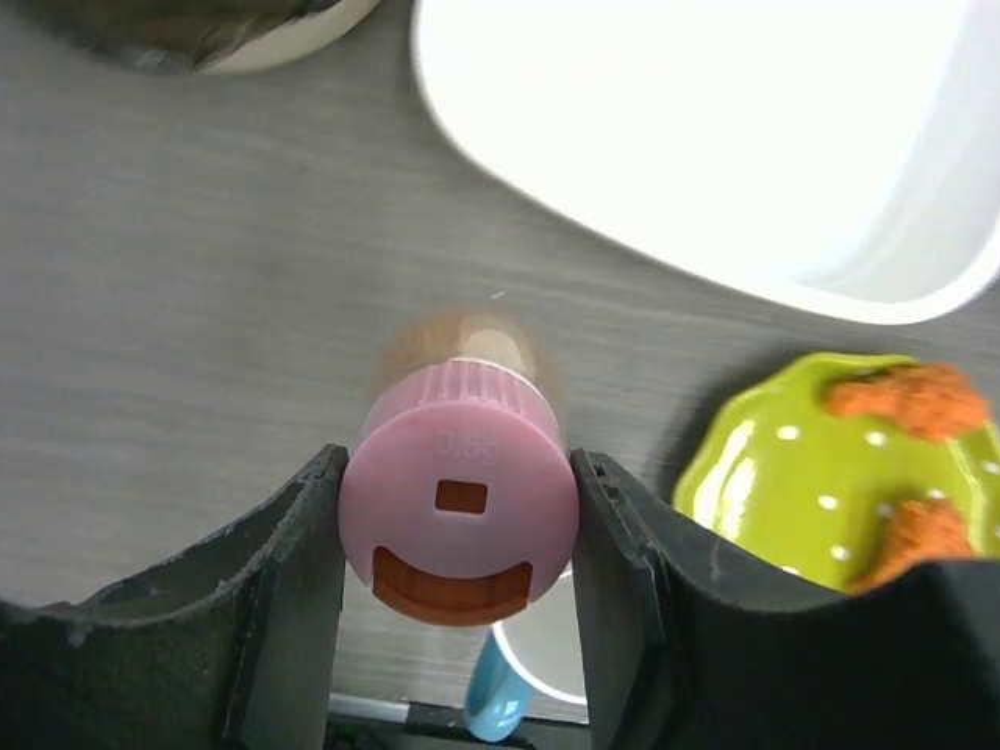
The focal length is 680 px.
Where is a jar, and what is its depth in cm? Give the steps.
Location: (457, 488)
Edge pixels: (349, 467), (569, 467)
Size in pixels = 569 - 349 = 220 px
Physical size: about 4.1 cm
Depth = focal length * physical size / size in pixels = 680 * 4.1 / 220 = 12.7 cm
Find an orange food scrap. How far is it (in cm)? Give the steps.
Location: (922, 394)
Edge pixels: (903, 368), (910, 435)
Size in pixels = sqrt((910 - 903)^2 + (435 - 368)^2) = 67 px
Physical size: about 3.3 cm
Depth = focal length * physical size / size in pixels = 680 * 3.3 / 67 = 33.5 cm
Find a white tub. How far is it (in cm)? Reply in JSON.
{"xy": [802, 144], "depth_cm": 36.0}
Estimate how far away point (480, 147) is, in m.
0.27
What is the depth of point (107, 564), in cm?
33.8
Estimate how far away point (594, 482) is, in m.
0.12
